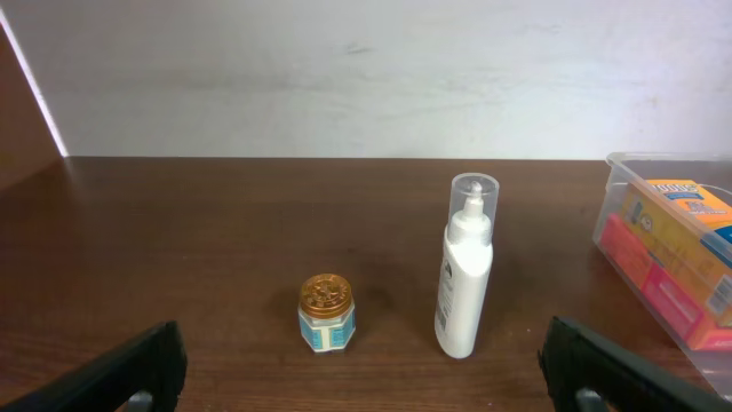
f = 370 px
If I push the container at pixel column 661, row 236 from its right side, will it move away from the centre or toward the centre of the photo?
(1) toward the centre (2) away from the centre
(1) toward the centre
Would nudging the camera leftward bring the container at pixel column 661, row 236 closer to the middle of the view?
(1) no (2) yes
(1) no
